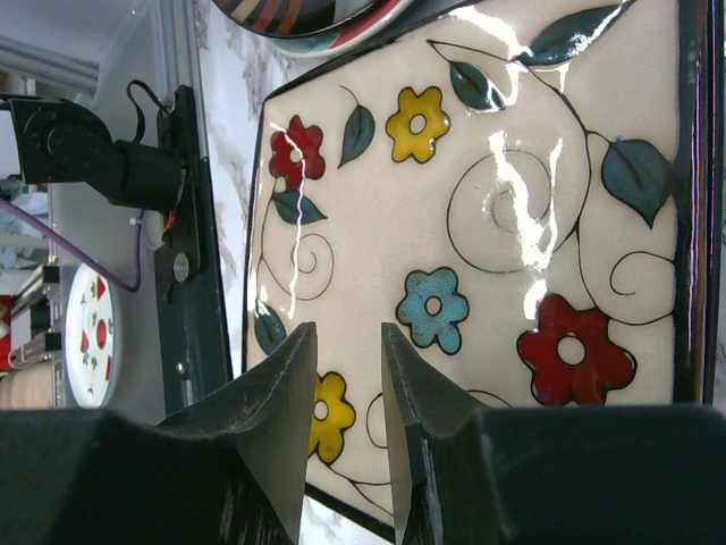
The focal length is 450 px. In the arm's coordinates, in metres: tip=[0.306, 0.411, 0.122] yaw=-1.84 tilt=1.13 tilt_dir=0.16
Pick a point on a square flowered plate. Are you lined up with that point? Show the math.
Square flowered plate: at (490, 181)
Where the gripper would land if it went straight down: (429, 330)
Gap right in the image ≈ 0.030 m
Gap up in the image ≈ 0.057 m
Image right, in the arm's axes = (cos(yaw), sin(yaw)) = (cos(-1.84), sin(-1.84)) = (-0.266, -0.964)
Image up, in the arm's axes = (-sin(yaw), cos(yaw)) = (0.964, -0.266)
Move = gap right · image right + gap up · image up = 0.030 · (-0.266, -0.964) + 0.057 · (0.964, -0.266) = (0.047, -0.044) m
New position = tip + move = (0.306, 0.411) + (0.047, -0.044) = (0.353, 0.367) m
Length of the move = √(0.047² + (-0.044)²) = 0.064 m
Lined up (within 0.02 m)? 0.064 ≥ 0.02, so no
